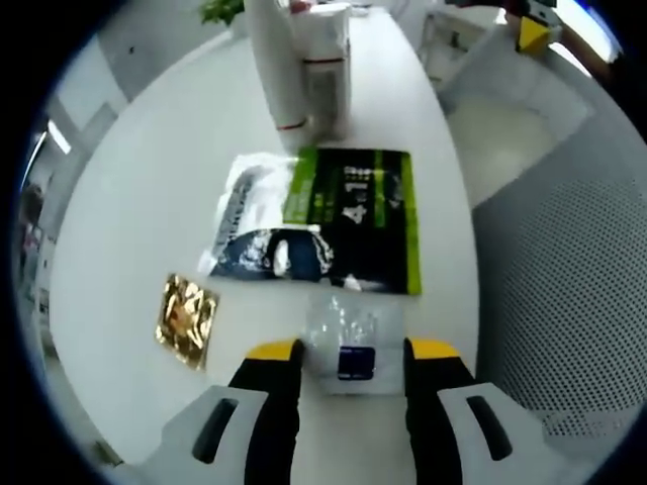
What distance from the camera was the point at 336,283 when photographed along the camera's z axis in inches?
5.26

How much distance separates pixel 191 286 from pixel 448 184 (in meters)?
0.23

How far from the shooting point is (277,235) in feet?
0.47

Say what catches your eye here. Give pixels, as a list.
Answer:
- small clear sachet [349,349]
- table [142,202]

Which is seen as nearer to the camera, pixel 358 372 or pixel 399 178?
pixel 358 372

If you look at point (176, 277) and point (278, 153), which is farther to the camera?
point (278, 153)

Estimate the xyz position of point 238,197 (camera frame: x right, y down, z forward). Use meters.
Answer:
(-0.087, -0.042, 0.159)

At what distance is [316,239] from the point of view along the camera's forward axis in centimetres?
14.3

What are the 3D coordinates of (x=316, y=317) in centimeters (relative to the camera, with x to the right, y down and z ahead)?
(-1.7, 4.3, 12.9)

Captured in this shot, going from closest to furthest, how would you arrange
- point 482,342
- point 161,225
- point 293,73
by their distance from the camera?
point 293,73 < point 482,342 < point 161,225

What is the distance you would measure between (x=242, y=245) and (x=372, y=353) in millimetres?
115

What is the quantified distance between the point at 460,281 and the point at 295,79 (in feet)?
0.58

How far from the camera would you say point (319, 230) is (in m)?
0.14

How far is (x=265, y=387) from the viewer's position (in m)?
0.06

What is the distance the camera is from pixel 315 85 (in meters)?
0.12

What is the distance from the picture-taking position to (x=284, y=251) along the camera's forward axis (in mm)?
141

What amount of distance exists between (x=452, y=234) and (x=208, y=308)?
0.618 ft

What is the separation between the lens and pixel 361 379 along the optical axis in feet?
0.38
